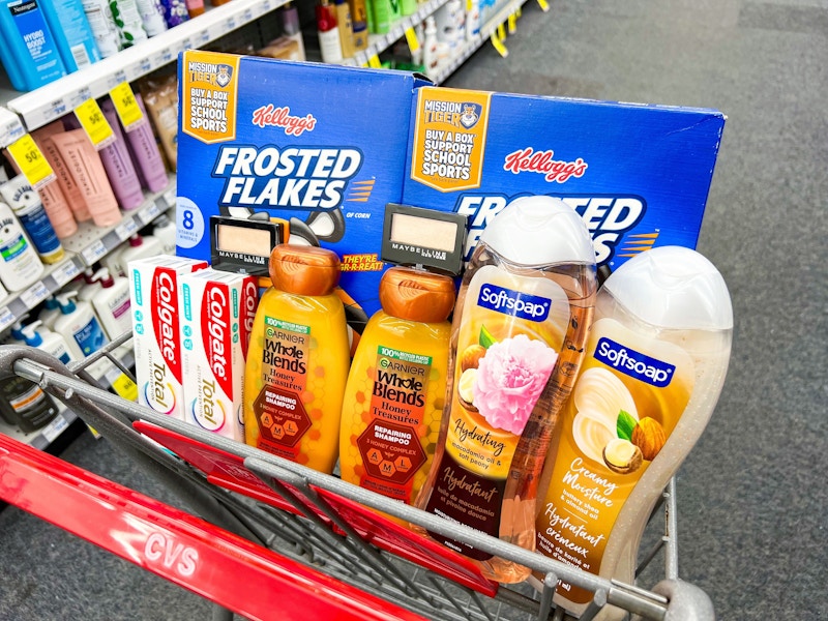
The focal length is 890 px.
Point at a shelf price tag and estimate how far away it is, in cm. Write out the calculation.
Location: (31, 161)
Opposite edges: (18, 139), (45, 184)
Span in the image = √((45 − 18)² + (184 − 139)²) = 52 px
Physical span ≈ 6.0 cm
Distance from the camera = focal length × physical span ÷ span in the image = 890 × 6.0 ÷ 52 = 102.7 cm
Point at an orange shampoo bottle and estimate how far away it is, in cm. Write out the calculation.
Location: (397, 385)
Opposite edges: (379, 493), (420, 269)
Span in the image = √((420 − 379)² + (493 − 269)²) = 228 px
Physical span ≈ 15.9 cm
Distance from the camera = focal length × physical span ÷ span in the image = 890 × 15.9 ÷ 228 = 62.1 cm
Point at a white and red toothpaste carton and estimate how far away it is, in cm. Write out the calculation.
Location: (215, 347)
Opposite edges: (215, 432), (217, 270)
Span in the image = √((217 − 215)² + (432 − 270)²) = 162 px
Physical span ≈ 11.9 cm
Distance from the camera = focal length × physical span ÷ span in the image = 890 × 11.9 ÷ 162 = 65.4 cm
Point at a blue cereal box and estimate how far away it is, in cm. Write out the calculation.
Location: (564, 161)
Opposite edges: (412, 143), (710, 180)
Span in the image = √((710 − 412)² + (180 − 143)²) = 300 px
Physical span ≈ 20.3 cm
Distance from the camera = focal length × physical span ÷ span in the image = 890 × 20.3 ÷ 300 = 60.2 cm
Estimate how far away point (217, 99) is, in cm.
67.3
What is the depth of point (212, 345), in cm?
65.2
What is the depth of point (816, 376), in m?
1.351
